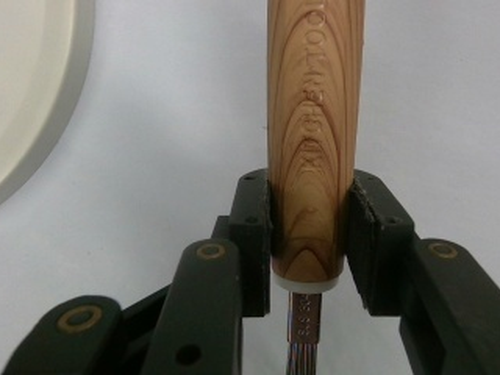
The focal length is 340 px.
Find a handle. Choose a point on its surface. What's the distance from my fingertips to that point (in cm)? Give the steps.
Where the fingertips would meet: pixel (313, 207), depth ≈ 11.2 cm
Handle: pixel (316, 27), depth ≈ 7.8 cm
Ahead = object depth − fingertip depth = 7.8 − 11.2 = -3.4 cm
Right of the fingertips ≈ -0.2 cm
Down from the fingertips ≈ -4.3 cm
Total distance = √(ahead² + right² + down²) = √((-3.4)² + (-0.2)² + (-4.3)²) = 5.5 cm
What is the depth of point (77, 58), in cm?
13.4
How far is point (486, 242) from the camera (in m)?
0.148
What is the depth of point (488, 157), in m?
0.145
